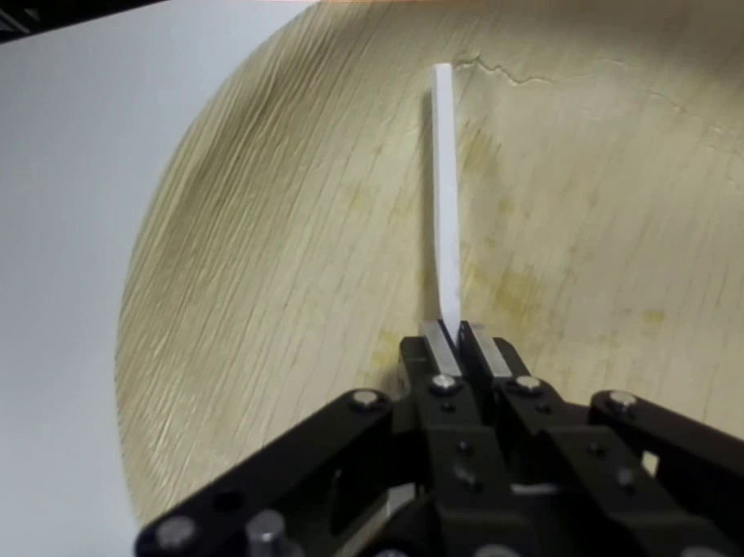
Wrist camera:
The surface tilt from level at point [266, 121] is 33 degrees.
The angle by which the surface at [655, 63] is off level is 31 degrees.
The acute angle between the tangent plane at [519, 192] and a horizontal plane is 3 degrees.
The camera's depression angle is 89 degrees.
